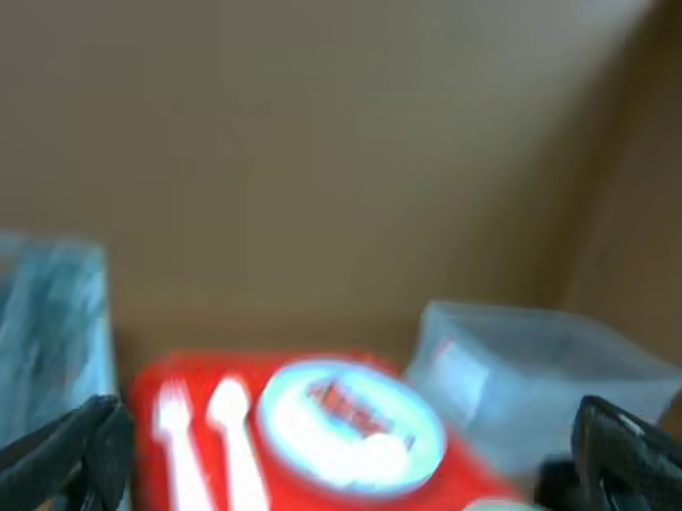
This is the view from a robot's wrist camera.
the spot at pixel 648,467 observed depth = 6.9 centimetres.
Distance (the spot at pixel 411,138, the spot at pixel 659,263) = 57.1 centimetres.
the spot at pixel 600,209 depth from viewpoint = 96.8 centimetres.
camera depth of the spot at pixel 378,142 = 67.8 centimetres.
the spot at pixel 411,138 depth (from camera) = 70.0 centimetres.
